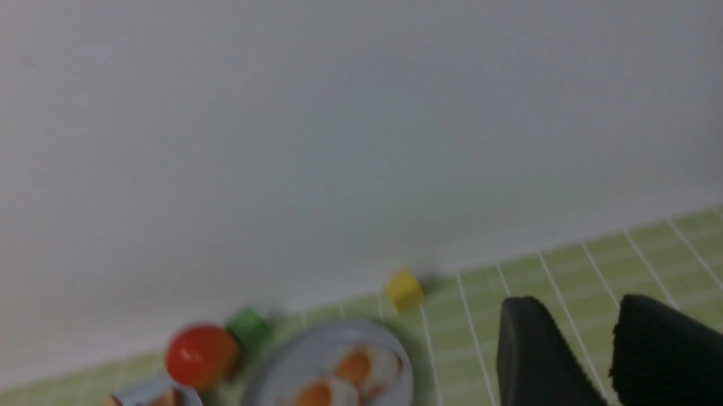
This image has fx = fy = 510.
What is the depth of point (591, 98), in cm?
48.5
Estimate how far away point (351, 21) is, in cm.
42.0
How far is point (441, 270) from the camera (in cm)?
61.8
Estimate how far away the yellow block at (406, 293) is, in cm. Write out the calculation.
Actual size: about 4.2 cm
Edge pixels: (394, 275), (414, 306)
Apparent size = sqrt((414 - 394)^2 + (306 - 275)^2) = 37 px
Distance from the camera = focal length * actual size / apparent size = 510 * 4.2 / 37 = 57.9 cm
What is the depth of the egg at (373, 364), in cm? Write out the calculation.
Actual size: about 5.0 cm
Edge pixels: (356, 386), (387, 348)
Apparent size = sqrt((387 - 356)^2 + (386 - 348)^2) = 49 px
Distance from the camera = focal length * actual size / apparent size = 510 * 5.0 / 49 = 52.0 cm
